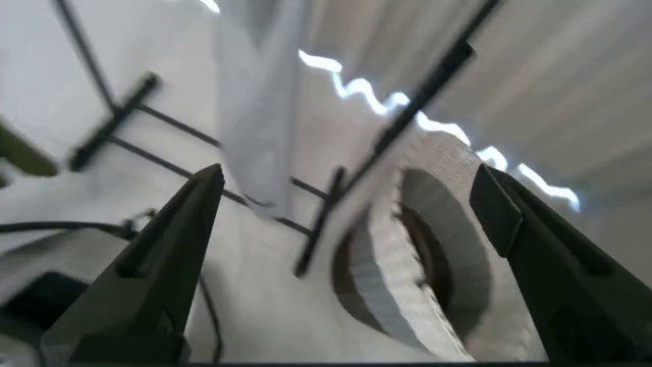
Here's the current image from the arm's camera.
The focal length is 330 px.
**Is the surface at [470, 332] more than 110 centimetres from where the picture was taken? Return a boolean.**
False

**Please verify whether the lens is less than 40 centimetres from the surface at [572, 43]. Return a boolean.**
False

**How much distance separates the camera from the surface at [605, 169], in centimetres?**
123.6

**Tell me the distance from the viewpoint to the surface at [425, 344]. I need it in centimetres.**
68.1

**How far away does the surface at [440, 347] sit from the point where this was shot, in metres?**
0.634

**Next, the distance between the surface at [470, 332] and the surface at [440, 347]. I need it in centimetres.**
18.2

